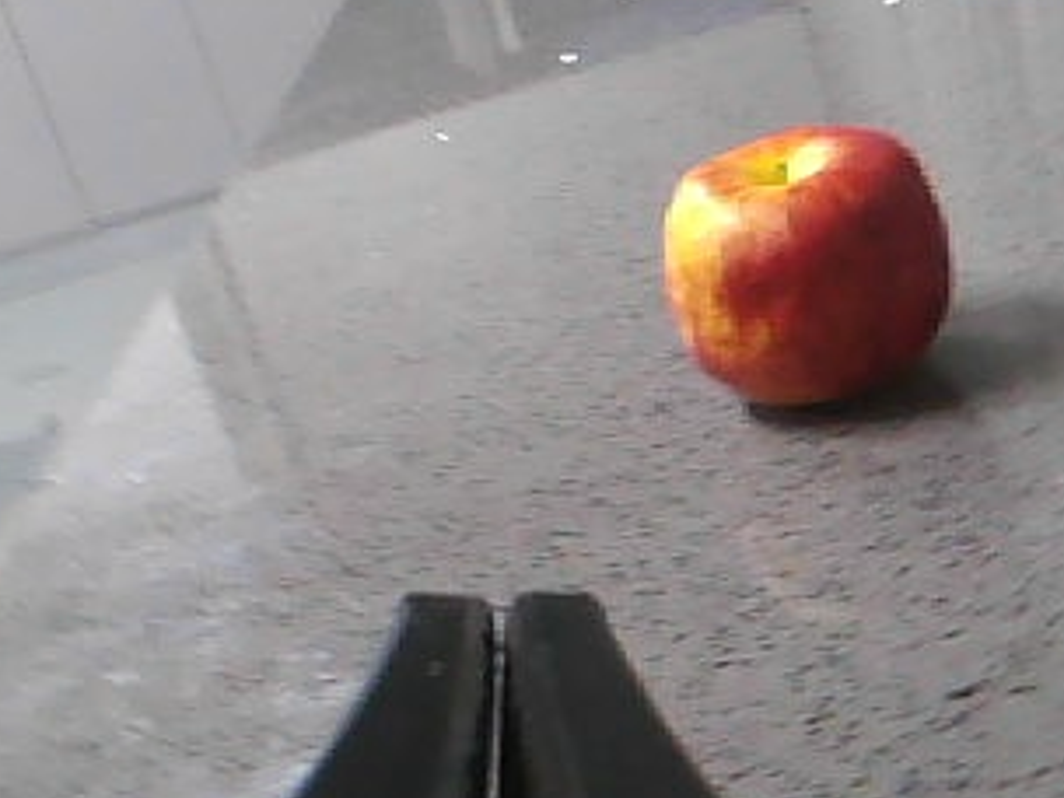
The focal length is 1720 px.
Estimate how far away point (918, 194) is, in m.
0.41
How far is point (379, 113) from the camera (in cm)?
91.4
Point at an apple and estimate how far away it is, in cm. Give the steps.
Position in the image: (810, 274)
Edge pixels: (672, 310), (941, 220)
Span in pixels = √((941 - 672)² + (310 - 220)²) = 284 px
Actual span ≈ 6.8 cm
Distance from the camera = focal length · actual span / span in pixels = 1720 · 6.8 / 284 = 41.2 cm
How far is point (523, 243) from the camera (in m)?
0.64
